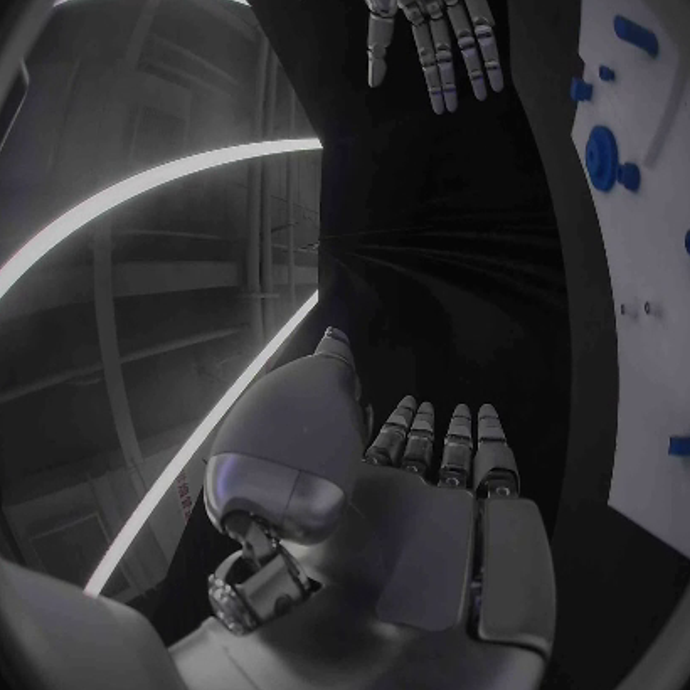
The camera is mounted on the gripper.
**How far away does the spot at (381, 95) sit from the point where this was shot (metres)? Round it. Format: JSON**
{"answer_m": 0.95}

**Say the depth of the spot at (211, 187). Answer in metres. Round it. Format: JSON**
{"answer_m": 1.72}

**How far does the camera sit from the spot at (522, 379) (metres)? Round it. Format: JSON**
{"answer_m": 0.63}

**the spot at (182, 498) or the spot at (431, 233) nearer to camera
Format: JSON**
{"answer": "spot at (431, 233)"}

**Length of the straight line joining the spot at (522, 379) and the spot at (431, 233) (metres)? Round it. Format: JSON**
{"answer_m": 0.63}

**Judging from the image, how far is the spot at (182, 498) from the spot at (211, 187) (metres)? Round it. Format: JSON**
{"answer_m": 2.32}

